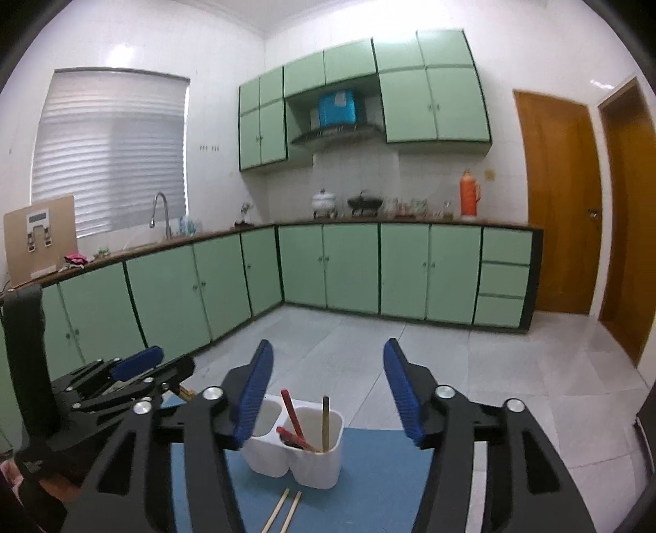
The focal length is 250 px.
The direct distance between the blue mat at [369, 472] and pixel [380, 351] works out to 4ft.
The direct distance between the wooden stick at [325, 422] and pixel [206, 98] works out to 9ft.
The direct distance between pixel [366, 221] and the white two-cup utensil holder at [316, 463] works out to 6ft.
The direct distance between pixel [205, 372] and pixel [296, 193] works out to 7ft.
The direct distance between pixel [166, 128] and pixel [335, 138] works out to 5ft.
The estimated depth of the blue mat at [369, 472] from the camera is 1ft.
